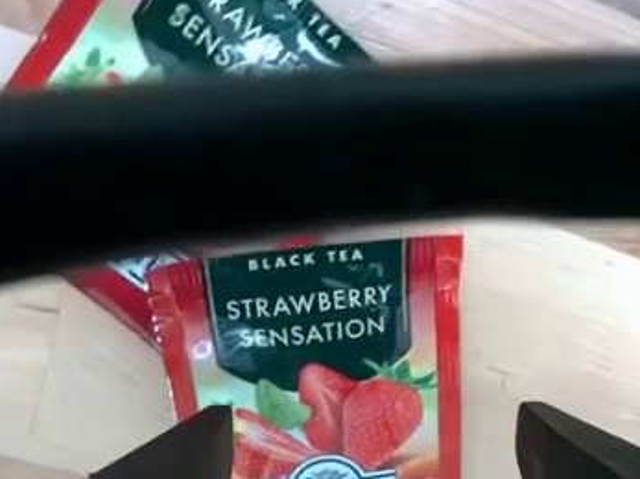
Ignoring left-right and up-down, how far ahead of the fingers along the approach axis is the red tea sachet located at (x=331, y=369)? roughly 3.0 cm
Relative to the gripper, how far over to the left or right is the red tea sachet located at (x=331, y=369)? 0.9 cm to the left
